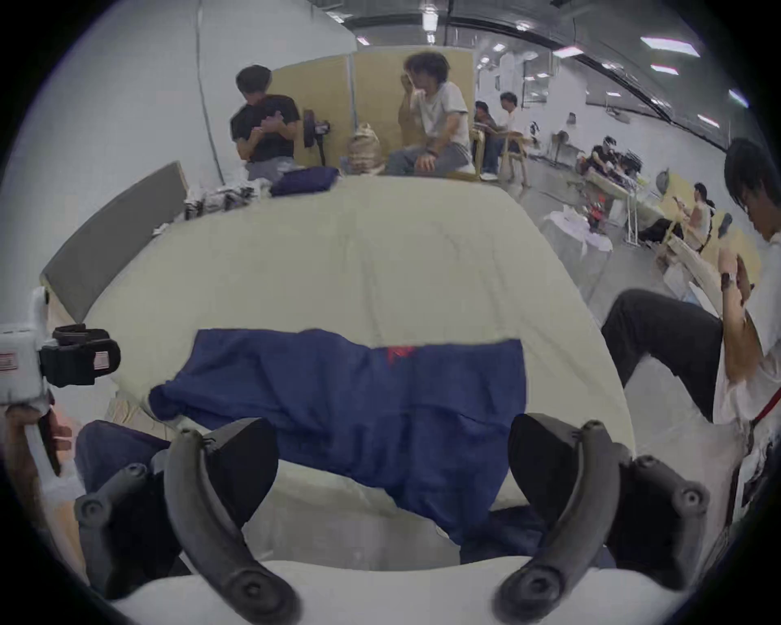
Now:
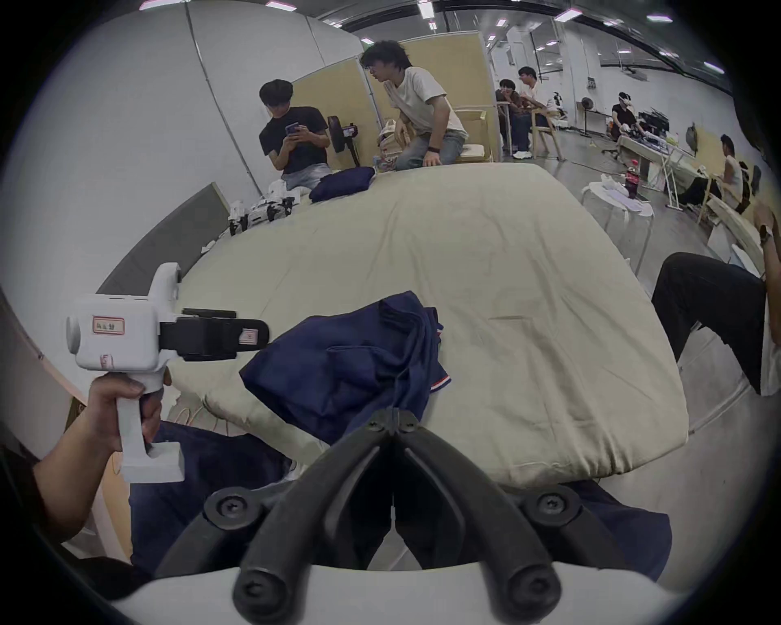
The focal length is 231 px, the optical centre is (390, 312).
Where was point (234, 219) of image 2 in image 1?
[191, 203]
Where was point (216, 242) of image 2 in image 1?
[169, 225]
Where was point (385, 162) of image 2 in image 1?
[351, 165]
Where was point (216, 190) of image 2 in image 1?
[179, 169]
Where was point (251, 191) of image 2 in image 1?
[213, 176]
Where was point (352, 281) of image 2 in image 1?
[299, 288]
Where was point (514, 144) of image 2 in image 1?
[483, 165]
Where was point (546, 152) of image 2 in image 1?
[512, 177]
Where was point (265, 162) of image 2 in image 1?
[231, 148]
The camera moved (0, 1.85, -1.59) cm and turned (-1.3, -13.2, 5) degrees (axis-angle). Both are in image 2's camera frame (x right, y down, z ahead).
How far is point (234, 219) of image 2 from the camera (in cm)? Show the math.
In image 1: (191, 203)
Lens distortion: too large to triangulate
Depth by eye ≈ 113.7 cm
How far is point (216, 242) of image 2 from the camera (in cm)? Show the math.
In image 1: (169, 225)
Lens distortion: too large to triangulate
Depth by eye ≈ 127.4 cm
